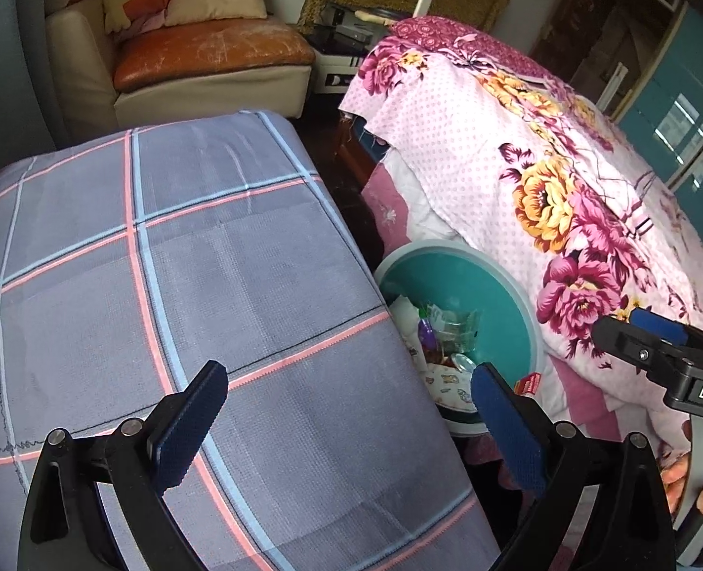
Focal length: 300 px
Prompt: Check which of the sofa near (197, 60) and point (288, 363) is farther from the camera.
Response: the sofa near (197, 60)

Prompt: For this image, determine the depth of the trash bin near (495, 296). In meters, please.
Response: 0.391 m

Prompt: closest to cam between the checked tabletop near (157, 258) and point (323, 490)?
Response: point (323, 490)

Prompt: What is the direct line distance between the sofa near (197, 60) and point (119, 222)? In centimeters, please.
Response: 73.7 cm

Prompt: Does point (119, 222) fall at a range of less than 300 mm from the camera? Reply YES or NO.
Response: YES

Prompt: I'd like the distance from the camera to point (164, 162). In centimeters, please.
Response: 25.2 cm

